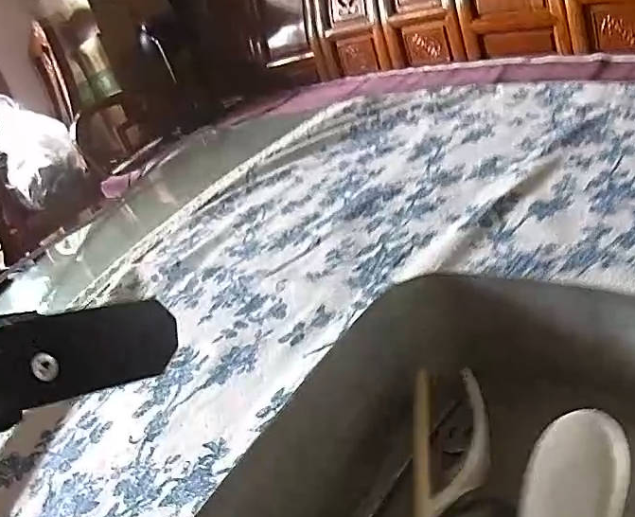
Can you estimate how far the metal tray at (277, 436) is from the spot at pixel (552, 158)? Give it in inches.
Straight line: 12.8 inches.
How much more distant than the metal tray at (277, 436) is the spot at pixel (552, 158)? Give it in inches.
Around 8.9 inches, I think.
farther from camera: the spot at pixel (457, 91) than the spot at pixel (617, 26)?
nope
Compare the spot at pixel (357, 71) with the spot at pixel (232, 365): which one is closer to the camera?
Should be the spot at pixel (232, 365).
So how far away from us is the spot at pixel (554, 143) in this picture? Give it in inches.
Roughly 17.2 inches.
Checking: how far is the spot at pixel (120, 347) from my camera right now? Give it in inches.
Maybe 5.0 inches.
How far is the spot at pixel (617, 26) to the spot at pixel (554, 143)? Give it in inches.
It's about 33.6 inches.
Between the spot at pixel (120, 347) and the spot at pixel (357, 71), what's the distance? Give it in inches.
Roughly 61.3 inches.
